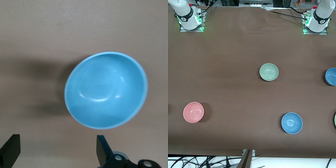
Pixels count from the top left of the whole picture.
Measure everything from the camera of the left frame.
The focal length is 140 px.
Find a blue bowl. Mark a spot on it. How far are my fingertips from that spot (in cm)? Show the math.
Where the fingertips would meet: pixel (58, 138), depth: about 16.4 cm
Blue bowl: pixel (106, 89), depth: about 26.6 cm
Forward = object depth - fingertip depth = 26.6 - 16.4 = 10.2 cm
Right of the fingertips: about 8.5 cm
Down from the fingertips: about -5.5 cm
Straight-line distance = sqrt(forward^2 + right^2 + down^2) = sqrt(10.2^2 + 8.5^2 + (-5.5)^2) = 14.4 cm
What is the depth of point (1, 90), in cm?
27.0
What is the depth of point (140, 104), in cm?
23.8
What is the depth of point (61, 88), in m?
0.27
